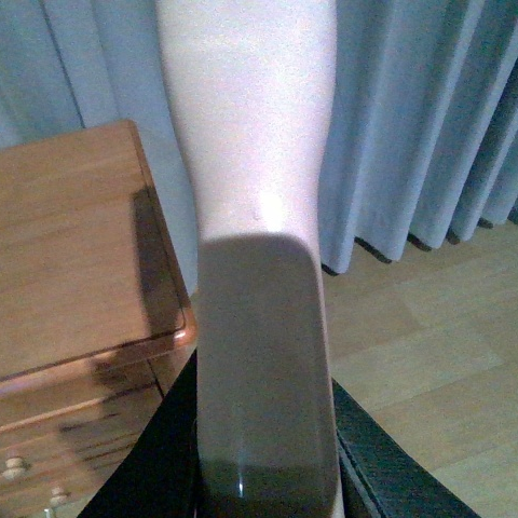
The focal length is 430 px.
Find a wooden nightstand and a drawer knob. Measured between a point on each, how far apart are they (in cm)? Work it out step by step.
Wooden nightstand: at (29, 308), depth: about 44.9 cm
Drawer knob: at (16, 466), depth: about 50.6 cm
Difference in the image plane: about 19.9 cm
Depth difference = 50.6 - 44.9 = 5.7 cm
Distance = sqrt(difference in the image plane^2 + depth difference^2) = sqrt(19.9^2 + 5.7^2) = 20.7 cm
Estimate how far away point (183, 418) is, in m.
0.074
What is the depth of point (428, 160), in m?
0.811
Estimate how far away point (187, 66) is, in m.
0.088
